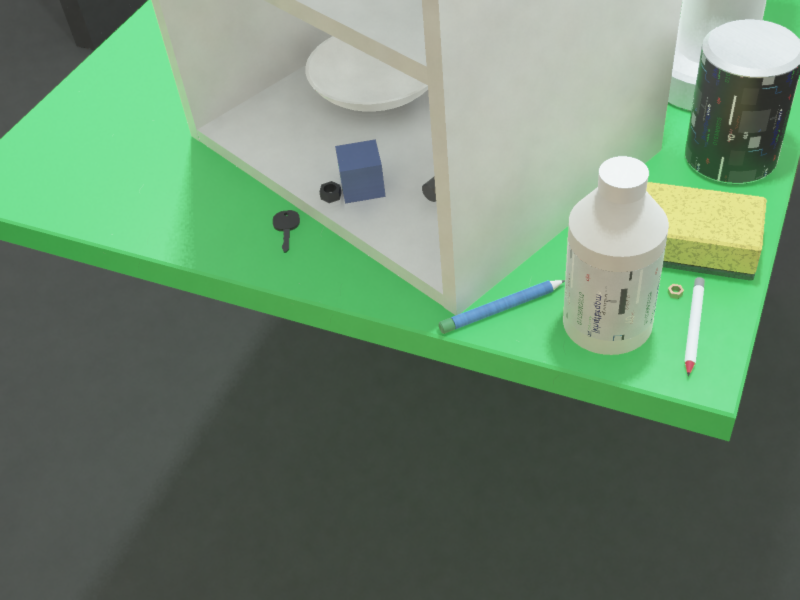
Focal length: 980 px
Along the optical axis, the pen near (x=498, y=306) lies beyond the bottle near (x=614, y=261) by 0.095 m.
Of the point at (x=546, y=524) and the nut near (x=332, y=189), the camera is farther from the point at (x=546, y=524).
Measured from the camera, the key near (x=286, y=225) is 0.803 m away.
